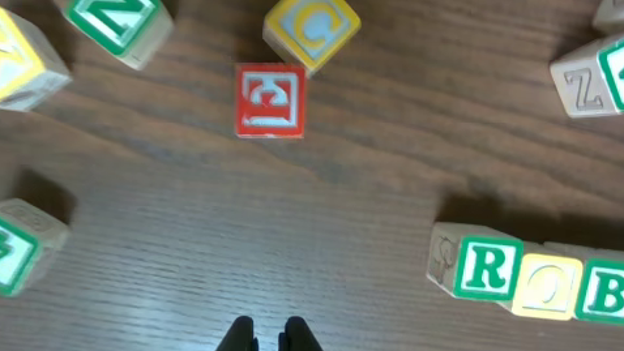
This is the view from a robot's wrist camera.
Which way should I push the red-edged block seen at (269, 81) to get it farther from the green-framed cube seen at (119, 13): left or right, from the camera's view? right
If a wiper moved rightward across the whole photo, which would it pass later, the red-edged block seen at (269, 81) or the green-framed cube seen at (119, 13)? the red-edged block
